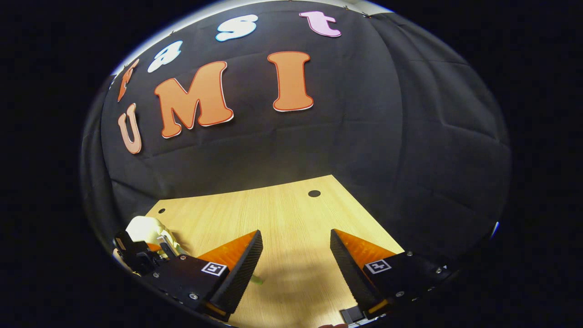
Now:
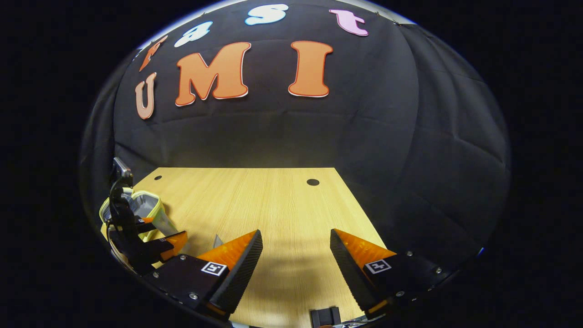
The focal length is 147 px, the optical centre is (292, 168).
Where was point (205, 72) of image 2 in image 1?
[186, 99]
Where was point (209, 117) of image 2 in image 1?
[200, 146]
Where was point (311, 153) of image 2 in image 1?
[307, 165]
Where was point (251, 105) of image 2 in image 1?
[239, 128]
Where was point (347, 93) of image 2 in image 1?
[331, 100]
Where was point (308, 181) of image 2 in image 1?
[309, 193]
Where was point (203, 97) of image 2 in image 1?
[189, 126]
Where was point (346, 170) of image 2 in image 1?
[344, 174]
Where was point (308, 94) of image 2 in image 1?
[293, 107]
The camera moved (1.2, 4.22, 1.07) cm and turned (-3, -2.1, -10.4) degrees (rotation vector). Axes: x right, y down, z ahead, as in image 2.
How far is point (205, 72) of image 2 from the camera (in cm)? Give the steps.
In image 1: (186, 99)
Lens distortion: too large to triangulate
Depth ≈ 41.0 cm
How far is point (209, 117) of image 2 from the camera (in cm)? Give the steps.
In image 1: (200, 146)
Lens distortion: too large to triangulate
Depth ≈ 54.8 cm
